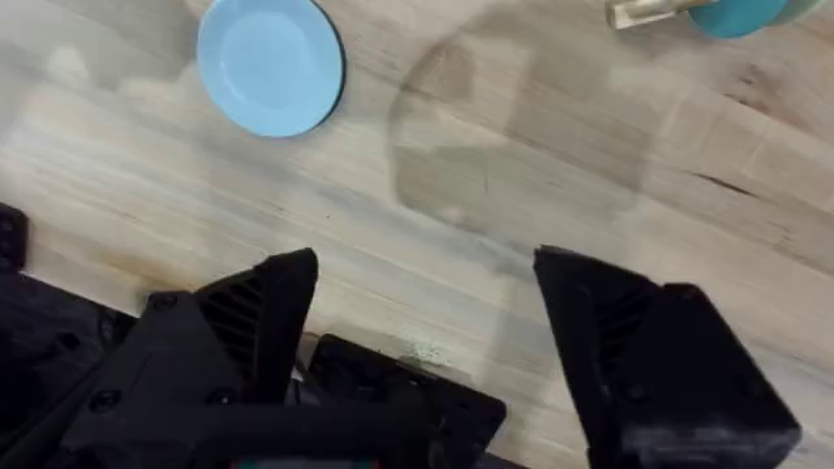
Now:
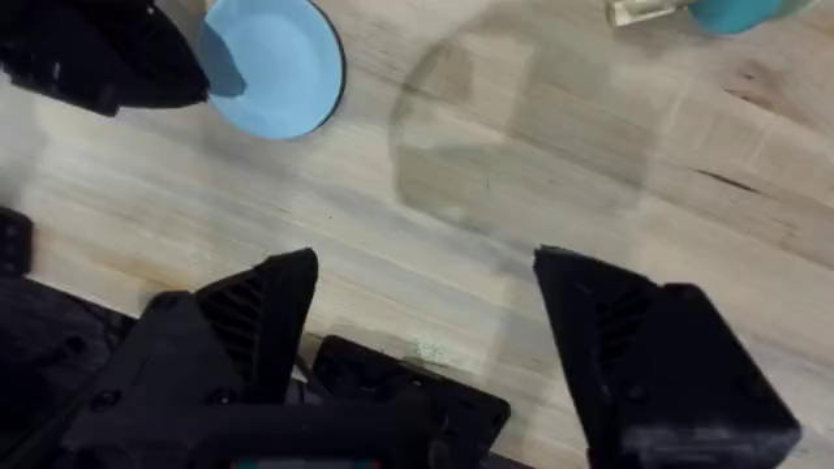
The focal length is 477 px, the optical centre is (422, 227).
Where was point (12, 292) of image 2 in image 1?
[6, 288]
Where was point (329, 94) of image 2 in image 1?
[328, 93]
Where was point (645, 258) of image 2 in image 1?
[643, 260]
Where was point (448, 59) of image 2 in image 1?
[448, 59]
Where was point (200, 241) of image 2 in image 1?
[197, 239]
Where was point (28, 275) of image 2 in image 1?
[22, 271]
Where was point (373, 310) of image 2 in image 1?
[370, 310]
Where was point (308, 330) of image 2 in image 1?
[306, 329]
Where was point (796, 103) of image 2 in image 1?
[794, 108]
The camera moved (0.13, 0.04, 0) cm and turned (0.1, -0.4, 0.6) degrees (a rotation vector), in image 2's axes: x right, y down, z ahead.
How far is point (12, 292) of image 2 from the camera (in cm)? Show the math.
In image 1: (6, 288)
Lens distortion: small
With the camera's turn undone = (6, 288) rotated by (-0.1, 0.4, -0.6) degrees = (12, 293)
Shift in y = 293 - 292 = 1 px, too small to triangulate
Depth by eye ~ 153.6 cm
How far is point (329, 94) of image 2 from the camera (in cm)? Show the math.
In image 1: (328, 93)
Lens distortion: small
With the camera's turn undone = (328, 93) rotated by (-0.1, 0.4, -0.6) degrees = (330, 95)
Shift in x = 330 - 329 = 1 px, too small to triangulate
Depth by eye ~ 37.5 cm
